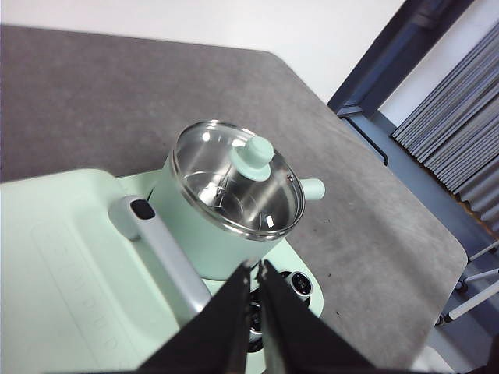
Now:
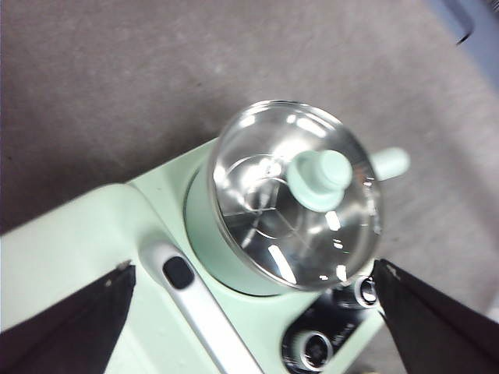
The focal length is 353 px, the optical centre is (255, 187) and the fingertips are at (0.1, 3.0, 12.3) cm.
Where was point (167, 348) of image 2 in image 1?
[125, 280]
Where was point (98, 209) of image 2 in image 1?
[78, 180]
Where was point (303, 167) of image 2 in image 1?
[241, 151]
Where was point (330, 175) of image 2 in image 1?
[258, 147]
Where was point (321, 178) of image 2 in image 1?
[253, 150]
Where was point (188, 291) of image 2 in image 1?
[150, 222]
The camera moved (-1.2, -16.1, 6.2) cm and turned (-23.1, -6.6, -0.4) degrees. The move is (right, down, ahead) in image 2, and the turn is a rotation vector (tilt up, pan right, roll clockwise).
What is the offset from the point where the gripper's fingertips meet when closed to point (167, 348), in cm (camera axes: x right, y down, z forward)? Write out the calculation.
Same point in image 1: (125, 280)
Lens distortion: small
Corrected for the turn = (125, 280) rotated by (23.1, 6.6, 0.4) degrees = (172, 134)
Shift in y = 134 - 348 = -214 px
Pixels from centre = 134 - 187 = -53 px
Depth = (focal length × move down - pixels from centre × move ahead) / shift = (353 × (-16.1) - (-53) × 6.2) / (-214) = (-5683.3 - (-328.6)) / (-214) = -5354.7 / (-214) = 25.0 cm
Right of the camera = (x - centre x) × depth / focal length = (167 - 255) × 25.0 / 353 = -6.2 cm
Down from the camera = (y - centre y) × depth / focal length = (348 - 187) × 25.0 / 353 = 11.4 cm
From the fingertips = (right, down, depth) - fingertips = (-6.2, 11.4, 25.0) - (0.1, 3.0, 12.3) = (-6.3, 8.4, 12.7) cm
Between the fingers? no
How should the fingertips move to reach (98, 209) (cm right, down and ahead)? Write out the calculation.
Same point in image 1: (78, 180)
Lens distortion: small
Corrected for the turn = (78, 180) rotated by (23.1, 6.6, 0.4) degrees = (113, 31)
Shift in y = 31 - 209 = -178 px
Pixels from centre = 31 - 187 = -156 px
Depth = (focal length × move down - pixels from centre × move ahead) / shift = (353 × (-16.1) - (-156) × 6.2) / (-178) = (-5683.3 - (-967.2)) / (-178) = -4716.1 / (-178) = 26.5 cm
Right of the camera = (x - centre x) × depth / focal length = (98 - 255) × 26.5 / 353 = -11.8 cm
Down from the camera = (y - centre y) × depth / focal length = (209 - 187) × 26.5 / 353 = 1.7 cm
From the fingertips = (right, down, depth) - fingertips = (-11.8, 1.7, 26.5) - (0.1, 3.0, 12.3) = (-11.9, -1.3, 14.2) cm
Between the fingers? no
